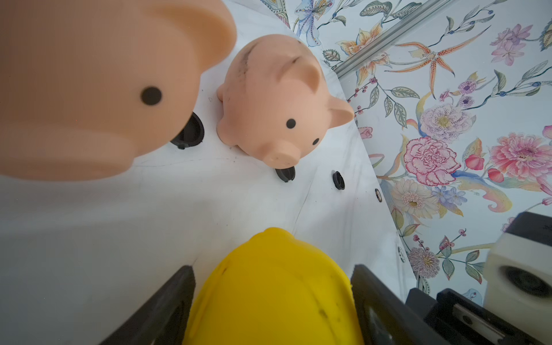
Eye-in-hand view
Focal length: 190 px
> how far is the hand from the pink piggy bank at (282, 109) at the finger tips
4.1 inches
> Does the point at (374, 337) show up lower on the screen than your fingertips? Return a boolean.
true
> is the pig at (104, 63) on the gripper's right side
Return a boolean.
false
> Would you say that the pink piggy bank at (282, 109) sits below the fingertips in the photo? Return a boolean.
false
